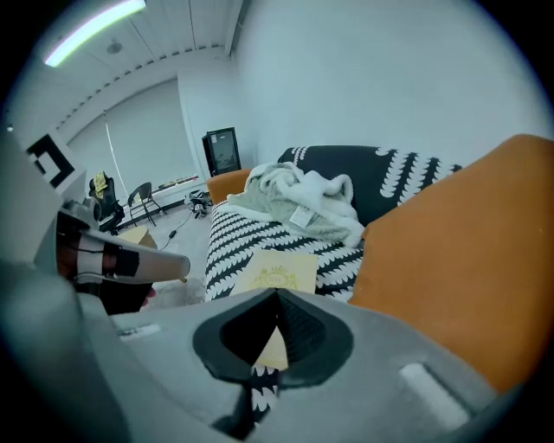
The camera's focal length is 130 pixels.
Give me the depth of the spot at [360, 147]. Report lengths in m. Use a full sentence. From the look of it, the spot at [360, 147] is 0.402 meters from the camera.
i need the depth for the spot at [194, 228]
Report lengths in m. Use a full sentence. From the viewpoint of this photo, the spot at [194, 228] is 1.381 meters away.
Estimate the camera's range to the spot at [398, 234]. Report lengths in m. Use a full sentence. The spot at [398, 234] is at a depth of 0.178 meters.
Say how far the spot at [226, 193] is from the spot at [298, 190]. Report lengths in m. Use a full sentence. The spot at [226, 193] and the spot at [298, 190] are 0.639 meters apart.
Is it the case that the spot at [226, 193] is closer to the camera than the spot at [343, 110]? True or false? False
